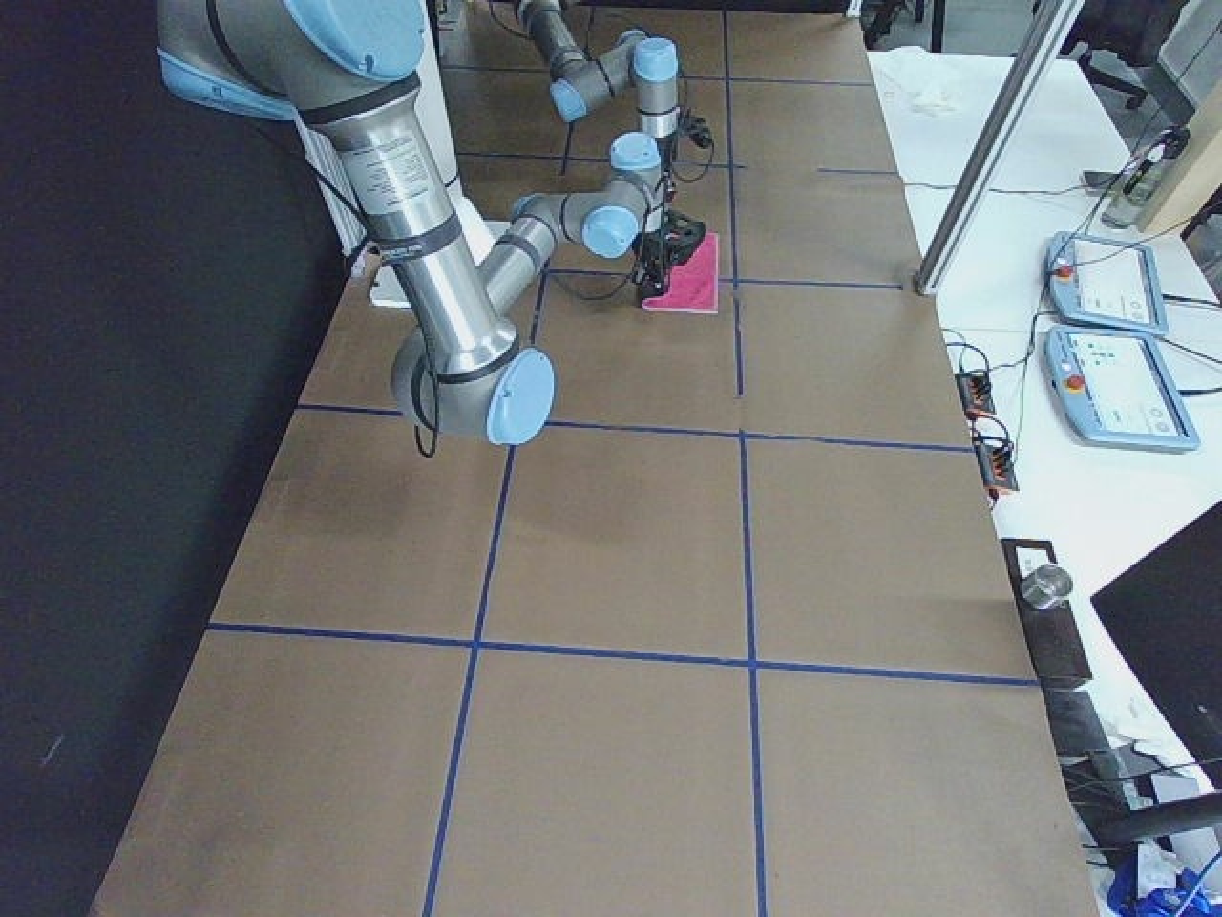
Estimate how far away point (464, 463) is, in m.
1.207
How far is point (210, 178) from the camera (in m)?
1.092
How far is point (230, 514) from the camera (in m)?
1.255
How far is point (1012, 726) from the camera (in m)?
0.958
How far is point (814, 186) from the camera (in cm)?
165.8
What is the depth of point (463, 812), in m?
0.900
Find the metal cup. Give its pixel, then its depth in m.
(1041, 589), 1.081 m
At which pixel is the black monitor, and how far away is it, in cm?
(1163, 614), 88.0 cm
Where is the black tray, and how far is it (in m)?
(1053, 635), 1.071 m
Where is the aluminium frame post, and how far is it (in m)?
(1049, 37), 1.018 m
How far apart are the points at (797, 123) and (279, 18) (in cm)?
153.5
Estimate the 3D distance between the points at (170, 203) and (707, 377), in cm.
88.9
